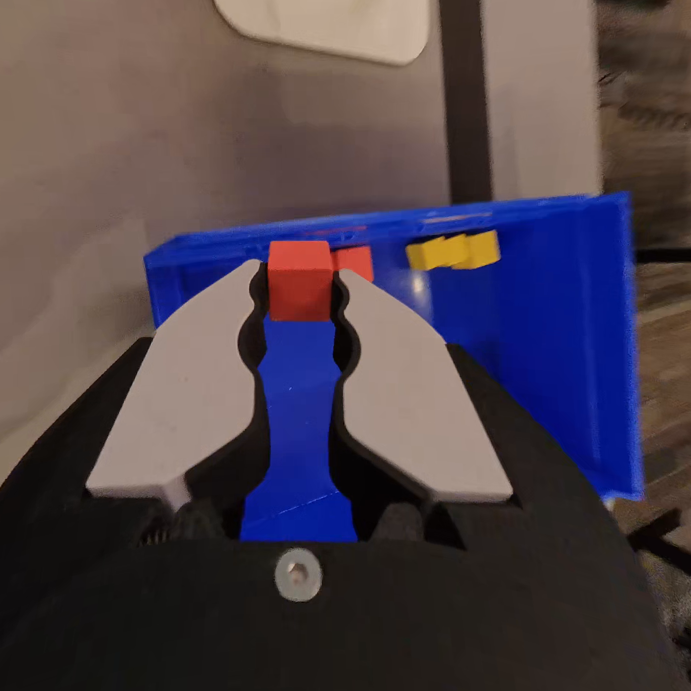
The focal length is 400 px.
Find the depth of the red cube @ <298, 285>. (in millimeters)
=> About 122mm from the camera.
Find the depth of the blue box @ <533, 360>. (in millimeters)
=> About 355mm from the camera.
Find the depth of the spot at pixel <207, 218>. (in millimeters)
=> About 244mm from the camera.
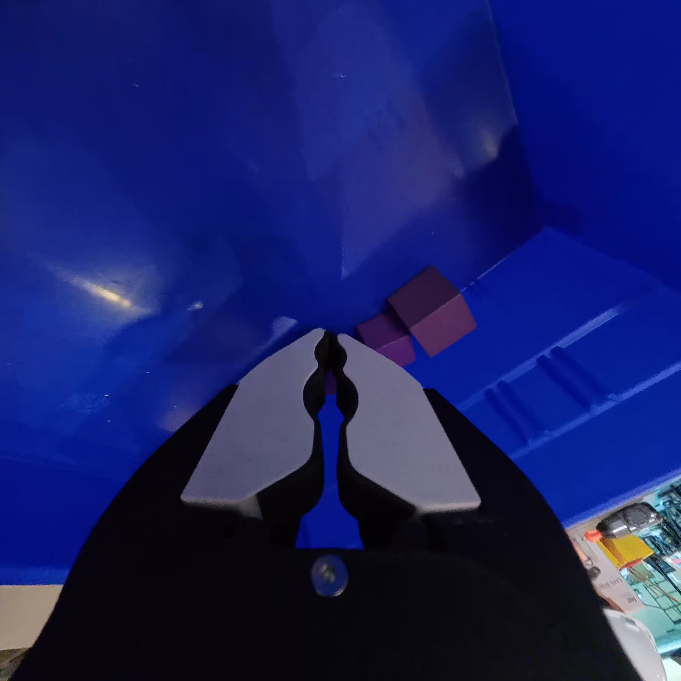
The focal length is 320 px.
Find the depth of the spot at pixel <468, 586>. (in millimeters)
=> About 48mm from the camera.
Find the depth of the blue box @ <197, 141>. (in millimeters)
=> About 95mm from the camera.
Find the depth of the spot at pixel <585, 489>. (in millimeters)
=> About 105mm from the camera.
